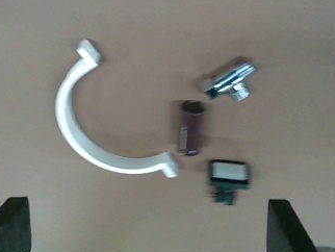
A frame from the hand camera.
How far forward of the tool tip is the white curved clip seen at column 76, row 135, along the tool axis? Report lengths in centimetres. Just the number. 33.2
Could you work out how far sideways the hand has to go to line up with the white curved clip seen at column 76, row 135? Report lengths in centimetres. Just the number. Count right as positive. -11.1
